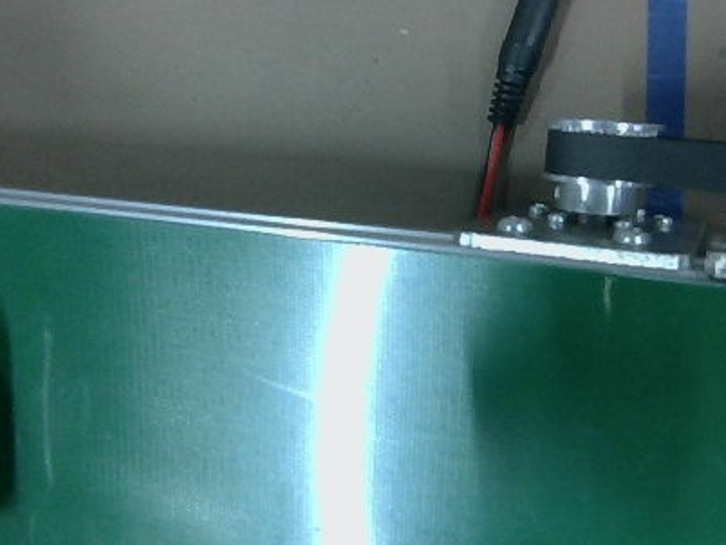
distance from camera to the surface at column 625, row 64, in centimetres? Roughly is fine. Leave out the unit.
22
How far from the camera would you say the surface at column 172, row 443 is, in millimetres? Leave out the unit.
213
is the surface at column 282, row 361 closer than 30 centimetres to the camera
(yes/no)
yes
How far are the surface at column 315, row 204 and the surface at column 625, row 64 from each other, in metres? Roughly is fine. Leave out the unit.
0.10
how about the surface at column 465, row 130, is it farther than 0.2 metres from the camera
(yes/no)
yes
